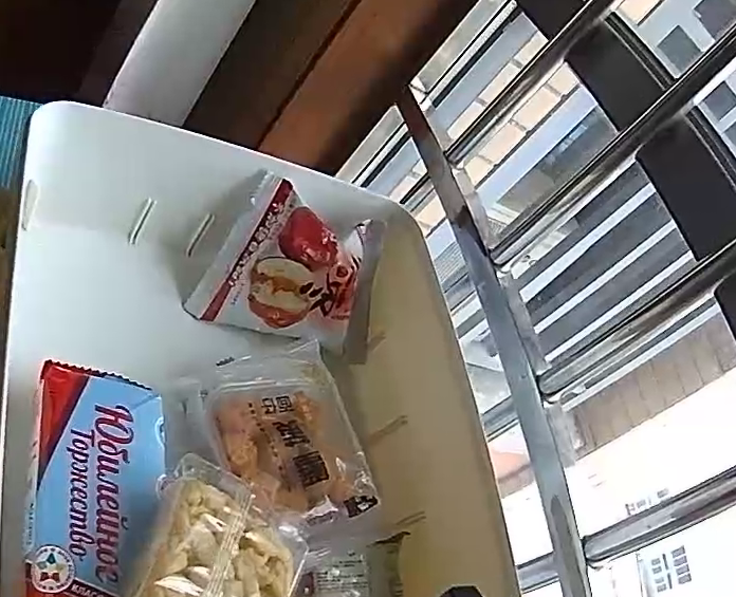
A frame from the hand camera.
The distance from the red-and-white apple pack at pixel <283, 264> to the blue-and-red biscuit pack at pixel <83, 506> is 18.1 centimetres.
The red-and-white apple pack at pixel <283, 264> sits 36.4 centimetres from the camera.
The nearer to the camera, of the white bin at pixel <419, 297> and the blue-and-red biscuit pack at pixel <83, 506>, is the blue-and-red biscuit pack.
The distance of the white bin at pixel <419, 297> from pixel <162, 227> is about 15.9 centimetres.
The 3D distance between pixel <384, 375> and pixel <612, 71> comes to 30.0 centimetres.
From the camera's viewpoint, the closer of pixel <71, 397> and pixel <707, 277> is pixel <71, 397>.
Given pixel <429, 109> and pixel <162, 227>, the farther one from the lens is pixel <429, 109>.
